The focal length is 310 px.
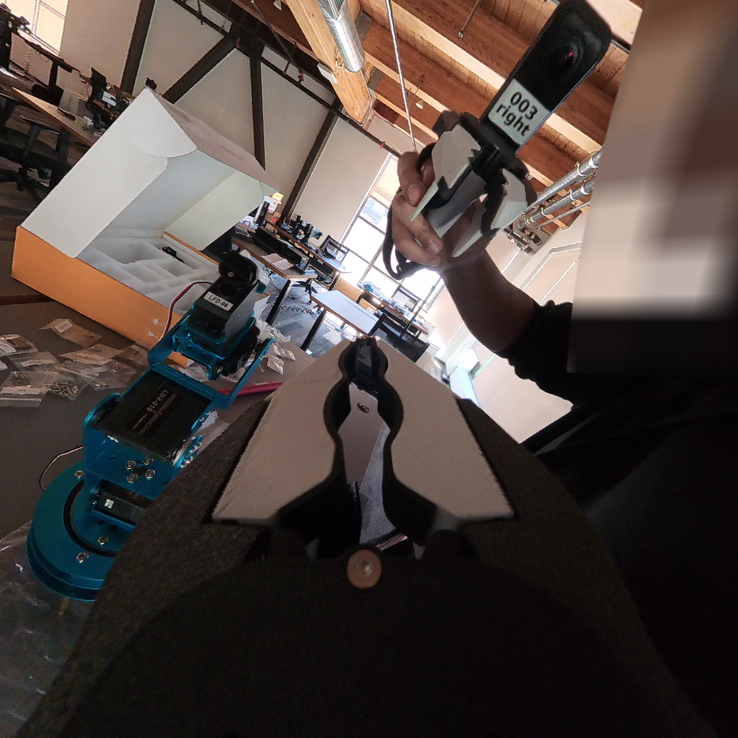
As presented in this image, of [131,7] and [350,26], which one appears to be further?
[131,7]

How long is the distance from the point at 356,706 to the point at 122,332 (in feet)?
2.064

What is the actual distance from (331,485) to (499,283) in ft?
1.213

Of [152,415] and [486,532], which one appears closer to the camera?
[486,532]

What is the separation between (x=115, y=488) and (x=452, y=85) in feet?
17.364

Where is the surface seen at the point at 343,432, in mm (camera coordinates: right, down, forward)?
(-53, 133, 652)

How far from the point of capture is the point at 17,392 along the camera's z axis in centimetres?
34.8

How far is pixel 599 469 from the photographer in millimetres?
259

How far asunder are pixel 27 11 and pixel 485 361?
29.253ft

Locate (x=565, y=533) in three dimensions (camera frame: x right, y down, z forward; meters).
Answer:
(0.039, 0.032, 0.061)

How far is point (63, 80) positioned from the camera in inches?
195.49

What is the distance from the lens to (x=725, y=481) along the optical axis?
187 millimetres

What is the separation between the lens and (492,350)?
437mm

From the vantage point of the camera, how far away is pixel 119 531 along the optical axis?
0.238 meters

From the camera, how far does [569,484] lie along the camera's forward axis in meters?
0.270

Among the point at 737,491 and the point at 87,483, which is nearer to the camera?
the point at 737,491

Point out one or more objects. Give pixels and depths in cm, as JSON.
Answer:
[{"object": "open box", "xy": [120, 200], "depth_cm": 42.5}]

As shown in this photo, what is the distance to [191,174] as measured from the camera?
592mm
